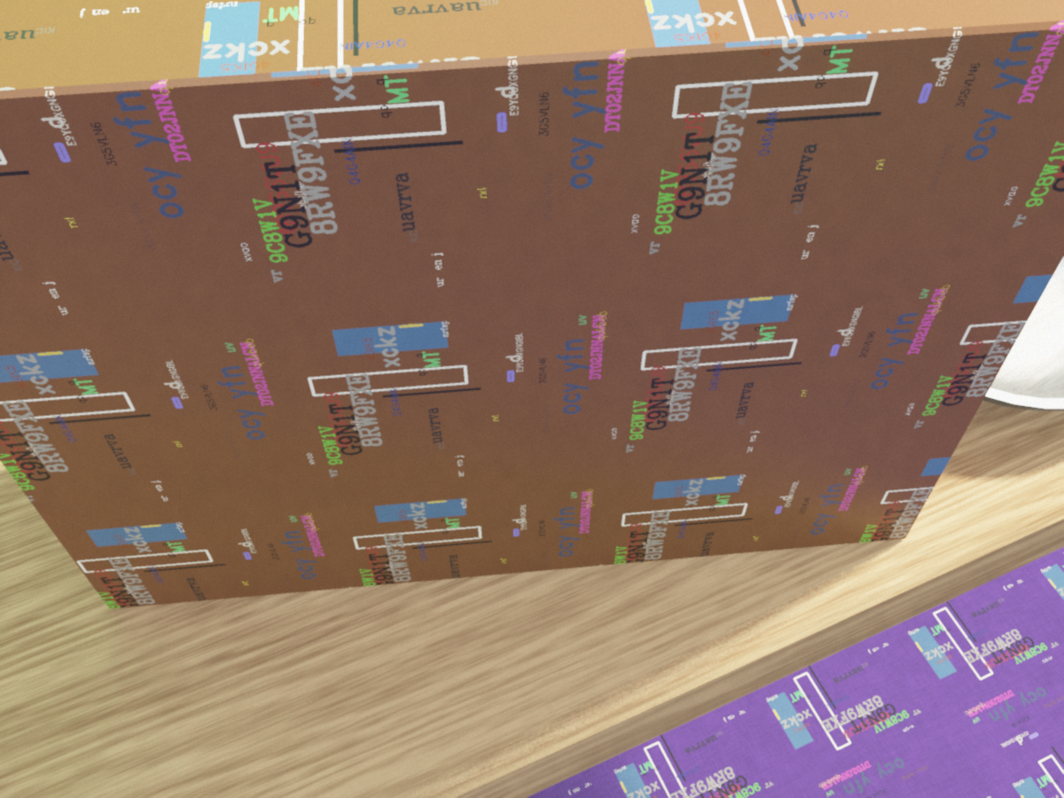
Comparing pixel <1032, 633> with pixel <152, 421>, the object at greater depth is pixel <1032, 633>.
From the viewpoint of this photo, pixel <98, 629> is 281 mm away.
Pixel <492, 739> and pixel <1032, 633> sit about 1088 mm from each other.
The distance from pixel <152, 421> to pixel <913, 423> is 158 mm.
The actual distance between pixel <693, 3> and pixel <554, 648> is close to 164 mm.
